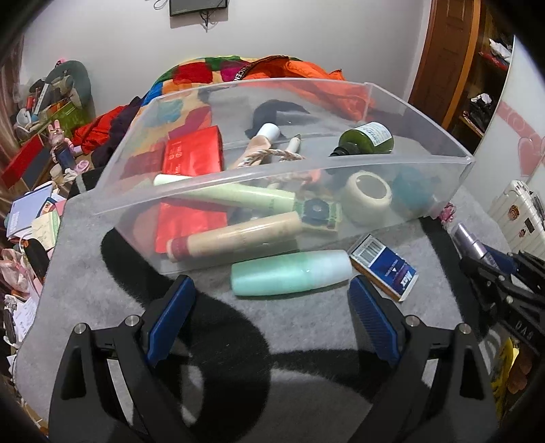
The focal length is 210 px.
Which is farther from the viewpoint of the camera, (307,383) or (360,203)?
(360,203)

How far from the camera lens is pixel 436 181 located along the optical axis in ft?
0.364

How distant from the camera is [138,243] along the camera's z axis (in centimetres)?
9.3

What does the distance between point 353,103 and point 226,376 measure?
0.287 metres

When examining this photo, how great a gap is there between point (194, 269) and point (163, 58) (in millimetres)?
1720

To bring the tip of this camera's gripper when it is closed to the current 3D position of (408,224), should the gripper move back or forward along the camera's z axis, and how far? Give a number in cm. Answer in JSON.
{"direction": "forward", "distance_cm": 2.5}

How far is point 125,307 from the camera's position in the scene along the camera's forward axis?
10.3cm

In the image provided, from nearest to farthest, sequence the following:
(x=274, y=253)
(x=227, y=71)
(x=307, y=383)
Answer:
(x=307, y=383) → (x=274, y=253) → (x=227, y=71)

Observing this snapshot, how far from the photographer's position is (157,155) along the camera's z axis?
0.521 ft

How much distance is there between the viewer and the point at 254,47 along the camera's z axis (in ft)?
3.914

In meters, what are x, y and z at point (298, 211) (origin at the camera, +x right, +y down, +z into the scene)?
(0.013, -0.004, 0.101)

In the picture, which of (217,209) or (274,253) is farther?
(274,253)

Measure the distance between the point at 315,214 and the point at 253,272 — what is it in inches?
1.82

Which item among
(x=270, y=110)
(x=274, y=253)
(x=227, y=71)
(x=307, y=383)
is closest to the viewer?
(x=307, y=383)

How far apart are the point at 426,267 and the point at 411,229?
0.125 feet

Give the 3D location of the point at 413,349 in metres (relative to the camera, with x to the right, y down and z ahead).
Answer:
(0.050, 0.045, 0.050)

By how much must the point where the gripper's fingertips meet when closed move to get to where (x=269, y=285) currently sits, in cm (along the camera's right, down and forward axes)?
(-0.1, 0.1, -1.9)

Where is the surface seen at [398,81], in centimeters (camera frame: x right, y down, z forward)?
(136.3, -150.0, 158.9)

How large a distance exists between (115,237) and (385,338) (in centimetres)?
19.2

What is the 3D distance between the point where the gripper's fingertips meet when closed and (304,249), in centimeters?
2.7

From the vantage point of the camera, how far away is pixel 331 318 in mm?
108

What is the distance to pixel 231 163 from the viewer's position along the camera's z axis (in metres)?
0.196

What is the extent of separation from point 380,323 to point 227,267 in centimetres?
9.4

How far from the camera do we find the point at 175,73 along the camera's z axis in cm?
57.6

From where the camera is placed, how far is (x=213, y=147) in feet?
0.566

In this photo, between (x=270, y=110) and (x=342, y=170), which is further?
(x=270, y=110)

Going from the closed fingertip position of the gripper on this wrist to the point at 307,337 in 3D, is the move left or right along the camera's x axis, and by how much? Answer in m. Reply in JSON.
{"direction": "right", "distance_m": 0.019}
